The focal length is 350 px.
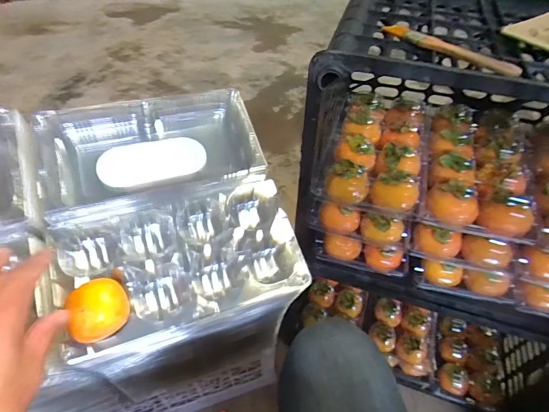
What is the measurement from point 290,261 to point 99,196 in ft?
0.803

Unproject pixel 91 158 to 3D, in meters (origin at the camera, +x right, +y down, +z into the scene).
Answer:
(-0.230, -0.059, 0.448)

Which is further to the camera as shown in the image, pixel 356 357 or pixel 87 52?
pixel 87 52

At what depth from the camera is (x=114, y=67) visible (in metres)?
1.653

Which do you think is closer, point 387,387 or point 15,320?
point 15,320

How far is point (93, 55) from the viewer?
1.708 m

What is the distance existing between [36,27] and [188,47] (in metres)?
0.855

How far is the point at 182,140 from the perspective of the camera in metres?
0.481

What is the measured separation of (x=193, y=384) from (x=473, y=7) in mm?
758

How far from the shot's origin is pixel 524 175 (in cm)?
45.8

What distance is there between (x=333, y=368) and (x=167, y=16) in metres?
2.293

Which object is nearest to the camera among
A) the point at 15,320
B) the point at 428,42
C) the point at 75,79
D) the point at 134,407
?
the point at 15,320

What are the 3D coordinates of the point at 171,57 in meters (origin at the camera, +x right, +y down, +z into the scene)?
(-0.507, -0.737, 1.743)

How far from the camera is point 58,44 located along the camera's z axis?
5.834 ft

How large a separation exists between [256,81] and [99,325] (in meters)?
1.615

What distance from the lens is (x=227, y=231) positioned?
0.426 meters

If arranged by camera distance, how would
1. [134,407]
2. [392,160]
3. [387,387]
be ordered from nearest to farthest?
[387,387] → [392,160] → [134,407]

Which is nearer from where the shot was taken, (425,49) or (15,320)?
(15,320)

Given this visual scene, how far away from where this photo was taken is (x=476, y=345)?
0.778 metres

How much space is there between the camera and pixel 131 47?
1.817 metres

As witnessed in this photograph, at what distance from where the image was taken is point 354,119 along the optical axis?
1.749ft

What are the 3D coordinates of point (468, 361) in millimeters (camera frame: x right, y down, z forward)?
(412, 330, 752)

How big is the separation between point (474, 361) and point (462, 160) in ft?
1.679
